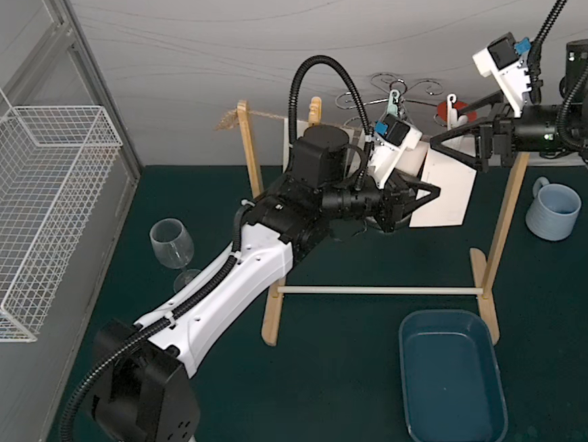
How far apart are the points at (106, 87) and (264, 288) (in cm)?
75.4
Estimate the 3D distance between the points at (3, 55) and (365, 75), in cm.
63.6
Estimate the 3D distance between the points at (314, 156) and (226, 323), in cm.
21.2
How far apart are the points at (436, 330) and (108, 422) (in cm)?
61.1
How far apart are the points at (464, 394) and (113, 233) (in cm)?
85.1
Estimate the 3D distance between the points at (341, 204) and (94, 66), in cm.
69.8
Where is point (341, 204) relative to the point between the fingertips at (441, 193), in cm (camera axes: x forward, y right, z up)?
-7.0, -14.3, -1.7
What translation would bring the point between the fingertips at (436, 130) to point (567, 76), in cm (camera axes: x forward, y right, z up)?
-11.5, 12.6, 4.0
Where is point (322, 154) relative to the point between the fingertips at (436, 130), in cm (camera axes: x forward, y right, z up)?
-8.8, -14.9, -4.4
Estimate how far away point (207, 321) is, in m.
0.48
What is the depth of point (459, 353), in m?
0.92
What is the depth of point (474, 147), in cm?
59.3
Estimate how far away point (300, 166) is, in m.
0.60
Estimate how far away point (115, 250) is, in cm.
106.3
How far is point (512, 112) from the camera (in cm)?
58.9
